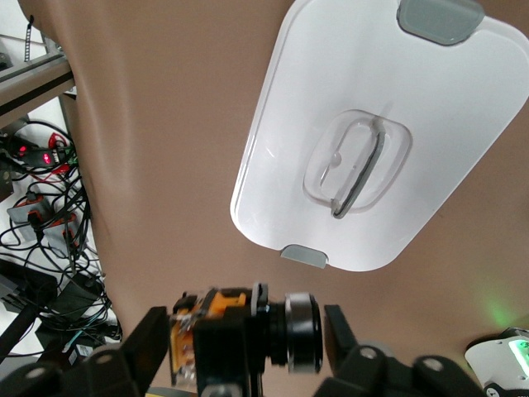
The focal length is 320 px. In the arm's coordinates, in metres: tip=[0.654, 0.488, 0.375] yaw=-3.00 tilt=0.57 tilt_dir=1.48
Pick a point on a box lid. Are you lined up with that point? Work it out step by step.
Box lid: at (289, 149)
Spot straight below the gripper: (284, 128)
Gap right in the image ≈ 0.007 m
Gap up in the image ≈ -0.025 m
Image right, in the arm's axes = (cos(yaw), sin(yaw)) = (cos(-3.00), sin(-3.00)) = (-0.990, -0.141)
Image up, in the arm's axes = (-sin(yaw), cos(yaw)) = (0.141, -0.990)
Move = gap right × image right + gap up × image up = 0.007 × (-0.990, -0.141) + (-0.025) × (0.141, -0.990) = (-0.010, 0.024) m
New position = tip + move = (0.654, 0.488) + (-0.010, 0.024) = (0.644, 0.512) m
Distance to move = √((-0.010)² + 0.024²) = 0.026 m
Lined up (within 0.02 m)? 0.026 ≥ 0.02, so no
